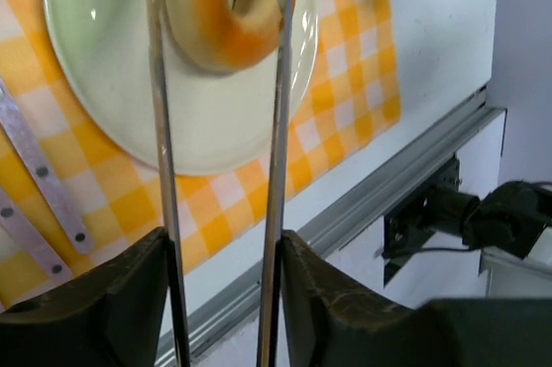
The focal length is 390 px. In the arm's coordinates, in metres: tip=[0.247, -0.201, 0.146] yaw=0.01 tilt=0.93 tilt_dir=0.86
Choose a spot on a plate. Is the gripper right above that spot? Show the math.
Plate: at (94, 4)
Where the gripper would land: (98, 184)
Gap right in the image ≈ 0.004 m
Gap up in the image ≈ 0.103 m
Image right, in the arm's axes = (cos(yaw), sin(yaw)) = (cos(0.01), sin(0.01)) = (1.000, 0.010)
Image up, in the arm's axes = (-sin(yaw), cos(yaw)) = (-0.010, 1.000)
Move = gap right × image right + gap up × image up = 0.004 × (1.000, 0.010) + 0.103 × (-0.010, 1.000) = (0.003, 0.103) m
Target = tip + move = (0.247, -0.201) + (0.003, 0.103) = (0.250, -0.098) m
Length of the move = √(0.003² + 0.103²) = 0.103 m
Lined up (within 0.02 m)? 0.103 ≥ 0.02, so no
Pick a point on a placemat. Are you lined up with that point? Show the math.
Placemat: at (352, 100)
Where the gripper would land: (98, 184)
Gap right in the image ≈ 0.255 m
Gap up in the image ≈ 0.049 m
Image right, in the arm's axes = (cos(yaw), sin(yaw)) = (cos(0.01), sin(0.01)) = (1.000, 0.010)
Image up, in the arm's axes = (-sin(yaw), cos(yaw)) = (-0.010, 1.000)
Move = gap right × image right + gap up × image up = 0.255 × (1.000, 0.010) + 0.049 × (-0.010, 1.000) = (0.255, 0.052) m
Target = tip + move = (0.247, -0.201) + (0.255, 0.052) = (0.502, -0.149) m
Length of the move = √(0.255² + 0.052²) = 0.260 m
Lined up (within 0.02 m)? 0.260 ≥ 0.02, so no
